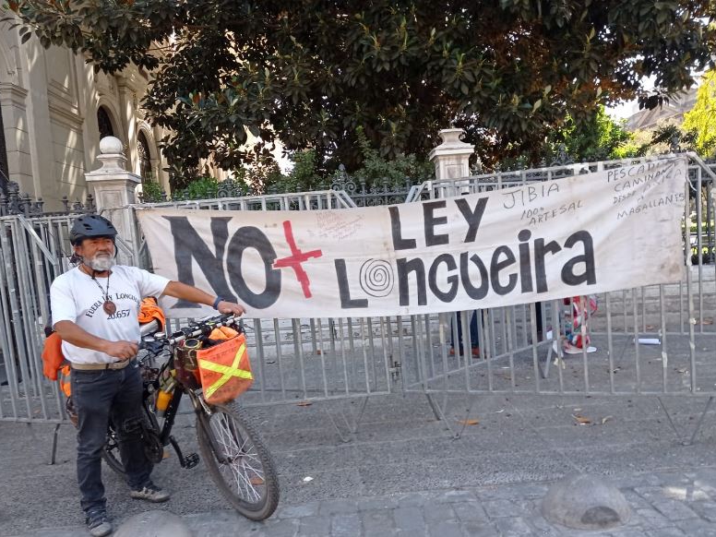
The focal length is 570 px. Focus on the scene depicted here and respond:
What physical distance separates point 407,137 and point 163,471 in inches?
261

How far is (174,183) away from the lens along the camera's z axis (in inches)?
444

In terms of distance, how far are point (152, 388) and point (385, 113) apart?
6.91 m

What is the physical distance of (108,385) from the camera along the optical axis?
3.40 metres

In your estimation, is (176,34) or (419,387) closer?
(419,387)

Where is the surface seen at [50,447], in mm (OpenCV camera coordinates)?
(-2646, 1535, 4905)

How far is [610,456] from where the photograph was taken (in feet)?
13.1

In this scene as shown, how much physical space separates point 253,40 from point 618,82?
6383 millimetres

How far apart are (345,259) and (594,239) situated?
179 centimetres

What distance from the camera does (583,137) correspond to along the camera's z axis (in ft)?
44.7

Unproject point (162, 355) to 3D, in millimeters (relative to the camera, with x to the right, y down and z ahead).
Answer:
(-1296, 579, 3791)

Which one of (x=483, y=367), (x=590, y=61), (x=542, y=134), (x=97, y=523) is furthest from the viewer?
(x=542, y=134)

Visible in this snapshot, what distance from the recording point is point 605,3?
7.61 m

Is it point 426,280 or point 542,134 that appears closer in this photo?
point 426,280

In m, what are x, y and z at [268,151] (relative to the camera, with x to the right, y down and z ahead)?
(-1.85, -2.43, 11.87)

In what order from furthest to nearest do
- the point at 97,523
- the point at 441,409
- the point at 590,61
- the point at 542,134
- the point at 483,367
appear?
the point at 542,134 > the point at 590,61 > the point at 483,367 > the point at 441,409 > the point at 97,523

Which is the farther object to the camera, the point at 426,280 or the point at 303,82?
the point at 303,82

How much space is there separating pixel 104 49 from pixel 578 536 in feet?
32.6

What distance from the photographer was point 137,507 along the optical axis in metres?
3.74

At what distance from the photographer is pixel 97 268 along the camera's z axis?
10.9 ft

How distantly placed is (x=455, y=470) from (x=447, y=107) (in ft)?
28.4

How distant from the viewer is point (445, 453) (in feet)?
13.8

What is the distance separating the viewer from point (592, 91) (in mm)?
8595
